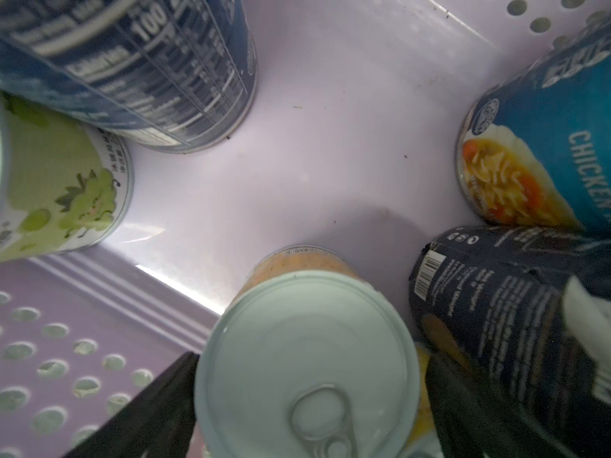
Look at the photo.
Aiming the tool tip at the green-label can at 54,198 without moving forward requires 92 millimetres left and 54 millimetres up.
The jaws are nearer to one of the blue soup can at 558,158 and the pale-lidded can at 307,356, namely the pale-lidded can.
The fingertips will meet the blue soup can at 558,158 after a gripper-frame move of 81 millimetres right, 68 millimetres up and 23 millimetres forward.
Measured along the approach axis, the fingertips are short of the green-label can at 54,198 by 22 millimetres.
